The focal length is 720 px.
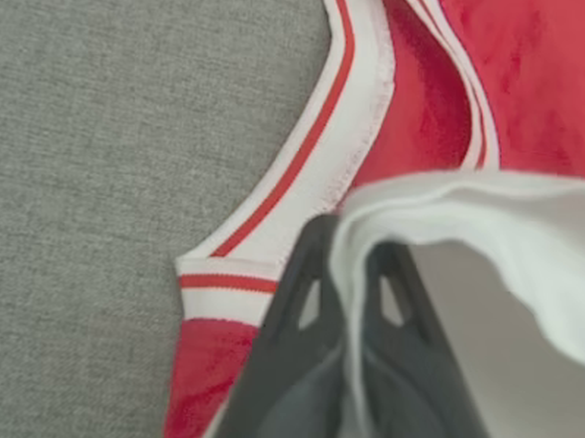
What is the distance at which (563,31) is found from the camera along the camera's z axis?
259mm

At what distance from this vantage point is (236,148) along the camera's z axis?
0.211 m

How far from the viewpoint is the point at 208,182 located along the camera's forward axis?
0.204 metres

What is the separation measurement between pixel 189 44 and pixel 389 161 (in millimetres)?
73

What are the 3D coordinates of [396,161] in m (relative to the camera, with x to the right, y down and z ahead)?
(0.032, -0.018, 0.215)

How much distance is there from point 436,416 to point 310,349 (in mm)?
15

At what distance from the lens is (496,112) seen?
0.768ft

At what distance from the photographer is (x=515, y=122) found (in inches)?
9.26

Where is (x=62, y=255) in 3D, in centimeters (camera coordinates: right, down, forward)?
(-5.8, 0.9, 18.4)

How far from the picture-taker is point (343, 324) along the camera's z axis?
0.082m

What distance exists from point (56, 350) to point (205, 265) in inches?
1.66

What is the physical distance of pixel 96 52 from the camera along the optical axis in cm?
21.4

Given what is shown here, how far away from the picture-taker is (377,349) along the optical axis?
0.258ft

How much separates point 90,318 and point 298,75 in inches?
3.99

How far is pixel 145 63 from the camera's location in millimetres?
216

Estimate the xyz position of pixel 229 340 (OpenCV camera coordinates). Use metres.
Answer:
(-0.015, 0.030, 0.181)
